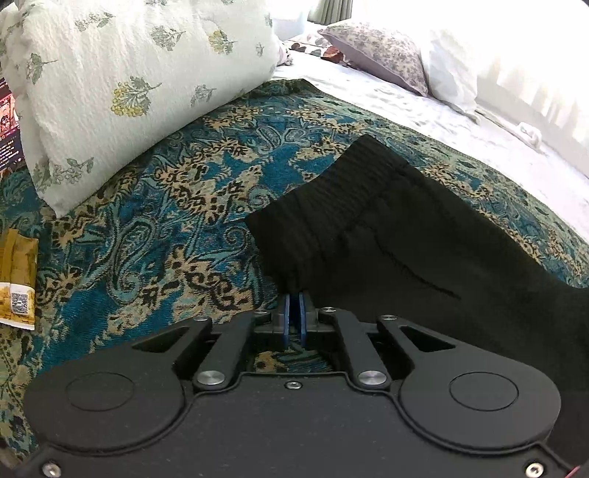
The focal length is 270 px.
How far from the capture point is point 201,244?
0.616 feet

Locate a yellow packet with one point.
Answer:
[16, 278]

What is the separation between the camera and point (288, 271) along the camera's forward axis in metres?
0.167

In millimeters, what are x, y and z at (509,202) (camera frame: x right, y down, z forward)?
(312, -42, 303)

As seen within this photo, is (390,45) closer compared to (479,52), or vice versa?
(390,45)

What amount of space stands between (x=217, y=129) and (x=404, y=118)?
1.154ft

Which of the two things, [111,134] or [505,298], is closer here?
[505,298]

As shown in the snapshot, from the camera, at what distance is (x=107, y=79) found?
0.571 ft

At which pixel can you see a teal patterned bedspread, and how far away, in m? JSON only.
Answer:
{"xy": [153, 228], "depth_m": 0.190}

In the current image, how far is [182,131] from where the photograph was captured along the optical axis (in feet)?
0.973

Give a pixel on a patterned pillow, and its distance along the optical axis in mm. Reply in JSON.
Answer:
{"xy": [378, 50], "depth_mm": 699}

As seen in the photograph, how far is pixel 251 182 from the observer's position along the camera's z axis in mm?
246

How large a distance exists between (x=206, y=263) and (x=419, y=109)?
1.995ft

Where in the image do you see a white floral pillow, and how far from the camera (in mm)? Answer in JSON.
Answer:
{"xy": [129, 73], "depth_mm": 191}

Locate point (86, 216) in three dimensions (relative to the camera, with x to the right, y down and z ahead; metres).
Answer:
(-0.174, -0.013, 0.185)

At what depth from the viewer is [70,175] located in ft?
0.551

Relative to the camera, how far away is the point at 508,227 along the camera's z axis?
0.256 meters

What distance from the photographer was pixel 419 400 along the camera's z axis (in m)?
0.047

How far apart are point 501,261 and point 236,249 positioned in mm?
212

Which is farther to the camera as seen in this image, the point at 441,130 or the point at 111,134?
the point at 441,130

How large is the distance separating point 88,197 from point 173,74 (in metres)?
0.152
